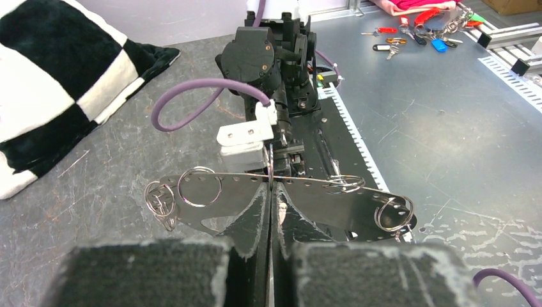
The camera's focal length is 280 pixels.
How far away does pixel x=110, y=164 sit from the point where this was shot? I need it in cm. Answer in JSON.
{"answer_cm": 49.7}
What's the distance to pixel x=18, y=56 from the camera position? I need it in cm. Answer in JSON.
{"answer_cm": 43.4}
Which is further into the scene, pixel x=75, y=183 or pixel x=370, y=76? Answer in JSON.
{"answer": "pixel x=370, y=76"}
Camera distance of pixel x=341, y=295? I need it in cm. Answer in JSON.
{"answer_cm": 3.0}
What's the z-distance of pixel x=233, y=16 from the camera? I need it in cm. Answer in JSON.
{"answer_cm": 76.5}
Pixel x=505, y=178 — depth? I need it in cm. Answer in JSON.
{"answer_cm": 42.3}
